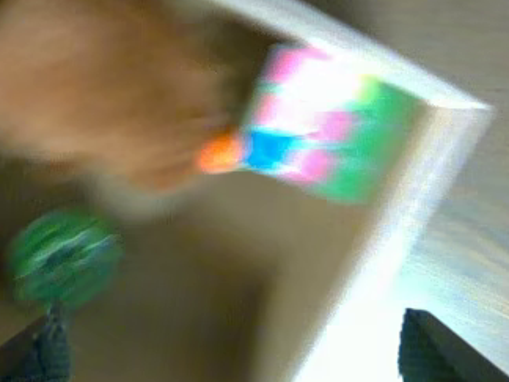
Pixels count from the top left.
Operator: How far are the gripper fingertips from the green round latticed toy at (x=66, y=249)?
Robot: 0.195 m
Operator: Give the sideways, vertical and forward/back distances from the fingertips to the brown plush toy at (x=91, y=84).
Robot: left: 0.050 m, up: 0.015 m and forward: 0.114 m
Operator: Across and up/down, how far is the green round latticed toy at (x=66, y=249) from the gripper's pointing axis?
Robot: left: 0.083 m and down: 0.088 m
